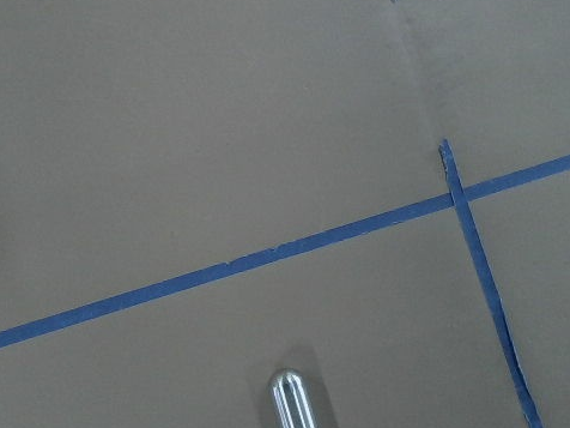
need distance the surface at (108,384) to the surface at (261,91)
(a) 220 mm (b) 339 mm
a
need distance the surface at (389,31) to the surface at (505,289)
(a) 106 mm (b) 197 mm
b
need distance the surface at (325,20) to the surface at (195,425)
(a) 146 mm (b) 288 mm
b
